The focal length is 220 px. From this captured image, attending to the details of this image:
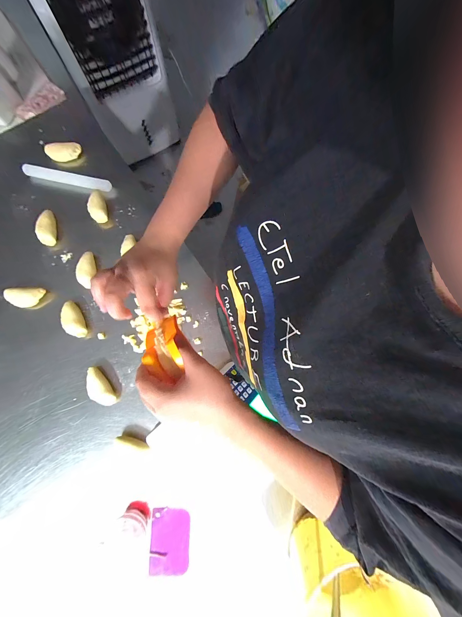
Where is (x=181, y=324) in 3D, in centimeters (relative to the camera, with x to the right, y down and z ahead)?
(-11.5, 3.7, 51.9)

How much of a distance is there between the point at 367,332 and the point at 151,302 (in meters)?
0.217

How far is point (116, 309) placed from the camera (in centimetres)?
24.4

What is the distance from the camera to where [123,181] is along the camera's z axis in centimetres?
154.6

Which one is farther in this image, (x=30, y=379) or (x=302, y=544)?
(x=30, y=379)

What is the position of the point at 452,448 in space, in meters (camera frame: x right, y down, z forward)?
(0.111, 0.070, 0.112)

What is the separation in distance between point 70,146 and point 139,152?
42.14 inches

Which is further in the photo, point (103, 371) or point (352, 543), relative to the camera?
point (103, 371)

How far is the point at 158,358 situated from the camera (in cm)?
26.1

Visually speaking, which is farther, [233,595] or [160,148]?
[160,148]

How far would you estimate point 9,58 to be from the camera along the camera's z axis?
72.5cm

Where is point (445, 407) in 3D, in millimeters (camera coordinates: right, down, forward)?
(110, 51, 114)

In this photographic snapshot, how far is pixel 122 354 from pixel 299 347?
461mm

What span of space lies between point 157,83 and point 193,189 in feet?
4.604

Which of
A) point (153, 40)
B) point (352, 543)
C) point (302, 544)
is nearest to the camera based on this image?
point (352, 543)

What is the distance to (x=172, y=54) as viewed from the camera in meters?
1.169

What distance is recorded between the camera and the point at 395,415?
13.1 cm

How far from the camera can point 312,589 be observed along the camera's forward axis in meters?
0.313

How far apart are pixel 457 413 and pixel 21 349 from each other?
73.8 cm

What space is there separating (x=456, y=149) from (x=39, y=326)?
0.721m

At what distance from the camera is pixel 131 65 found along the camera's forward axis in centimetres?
106.8

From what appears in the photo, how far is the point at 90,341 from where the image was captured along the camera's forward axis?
1.724 ft

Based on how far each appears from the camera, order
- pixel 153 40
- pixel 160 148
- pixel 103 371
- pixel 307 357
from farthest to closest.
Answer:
1. pixel 160 148
2. pixel 153 40
3. pixel 103 371
4. pixel 307 357
